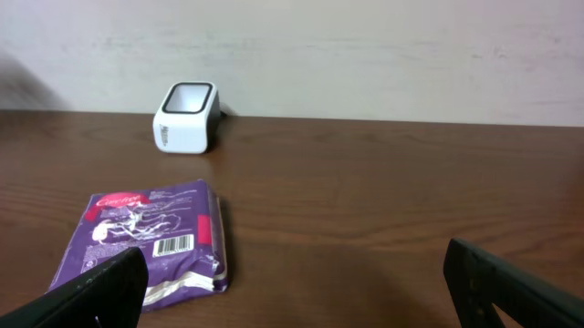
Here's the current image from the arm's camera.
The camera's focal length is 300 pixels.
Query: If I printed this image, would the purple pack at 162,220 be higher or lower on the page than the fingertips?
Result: higher
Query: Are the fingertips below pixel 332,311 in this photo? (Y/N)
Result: N
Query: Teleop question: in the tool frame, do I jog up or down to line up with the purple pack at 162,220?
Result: down
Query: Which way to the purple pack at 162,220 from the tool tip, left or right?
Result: left
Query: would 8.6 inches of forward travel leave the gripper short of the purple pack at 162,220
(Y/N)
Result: N
